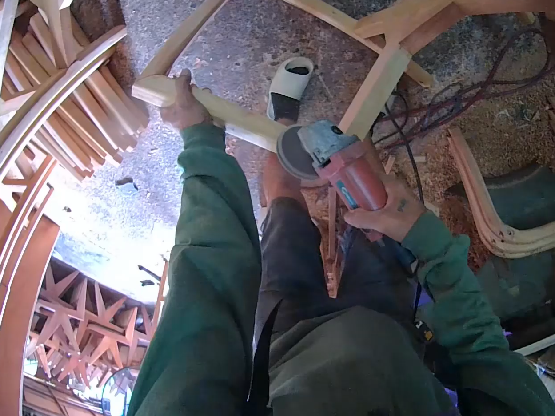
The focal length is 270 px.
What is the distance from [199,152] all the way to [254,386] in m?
0.31

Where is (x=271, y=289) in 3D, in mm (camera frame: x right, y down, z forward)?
(-12, 157, 512)

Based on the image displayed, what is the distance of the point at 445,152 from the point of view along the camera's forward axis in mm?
954

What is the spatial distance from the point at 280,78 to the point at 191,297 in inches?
29.23

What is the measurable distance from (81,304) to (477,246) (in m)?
3.12

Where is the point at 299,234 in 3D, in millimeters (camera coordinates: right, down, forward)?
(47, 57, 579)

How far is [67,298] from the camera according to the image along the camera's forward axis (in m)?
2.13

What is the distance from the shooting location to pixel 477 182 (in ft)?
2.42

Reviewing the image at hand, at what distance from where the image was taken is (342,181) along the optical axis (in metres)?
0.37

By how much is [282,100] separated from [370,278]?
616 millimetres

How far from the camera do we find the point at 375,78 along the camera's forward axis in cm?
43.9

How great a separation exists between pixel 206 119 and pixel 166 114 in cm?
7.3

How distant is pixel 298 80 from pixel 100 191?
119.9 centimetres

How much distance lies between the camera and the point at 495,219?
678mm

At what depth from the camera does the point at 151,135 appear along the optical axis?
3.370ft

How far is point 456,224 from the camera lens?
1.01 meters

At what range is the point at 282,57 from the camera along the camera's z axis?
76.7 cm

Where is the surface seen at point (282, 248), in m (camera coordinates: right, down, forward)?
(0.010, 0.084, 0.559)
